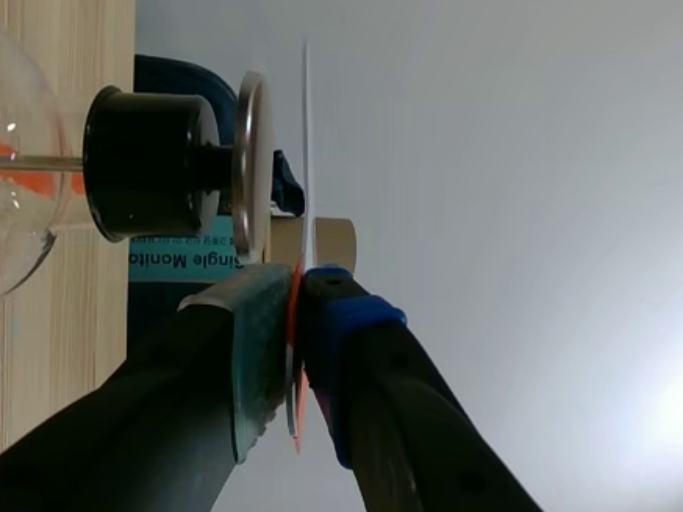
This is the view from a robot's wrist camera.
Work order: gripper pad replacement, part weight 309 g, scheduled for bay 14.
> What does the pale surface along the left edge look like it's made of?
Light-coloured wood
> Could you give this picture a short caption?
Robot gripper pinching a thin object
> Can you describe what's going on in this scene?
A dark gripper holds something thin and flat, seen edge-on, between its two fingers. Nearby is a clear rounded container with a black part and a metal disc, beside a pale wooden surface. A dark item with a teal label and a plain, light grey background are also visible.
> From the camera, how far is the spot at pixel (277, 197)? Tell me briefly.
Roughly 26.0 inches.
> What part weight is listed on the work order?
The listed part weight is 309 g.
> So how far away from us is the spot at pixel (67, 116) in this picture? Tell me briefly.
Looks like 5.8 inches.
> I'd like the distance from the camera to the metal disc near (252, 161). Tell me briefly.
5.5 inches or so.
